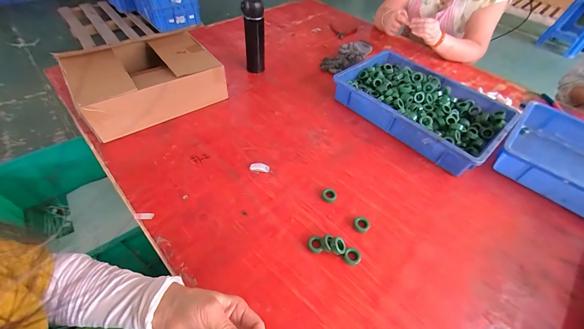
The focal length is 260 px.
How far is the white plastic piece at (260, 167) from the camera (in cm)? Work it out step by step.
Edge pixels: (249, 166), (269, 168)
Real size ≈ 4.7 cm
Size in the image = √((269 − 249)² + (168 − 166)²) = 20 px
Depth = focal length × real size ÷ size in the image = 260 × 4.7 ÷ 20 = 61.1 cm
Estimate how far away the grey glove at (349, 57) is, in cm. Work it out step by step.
Edge pixels: (320, 68), (370, 44)
Real size ≈ 20.5 cm
Size in the image = √((370 − 320)² + (68 − 44)²) = 55 px
Depth = focal length × real size ÷ size in the image = 260 × 20.5 ÷ 55 = 96.9 cm
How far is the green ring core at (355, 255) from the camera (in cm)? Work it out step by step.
Edge pixels: (352, 247), (352, 265)
Real size ≈ 3.4 cm
Size in the image = 265 − 247 = 18 px
Depth = focal length × real size ÷ size in the image = 260 × 3.4 ÷ 18 = 49.1 cm
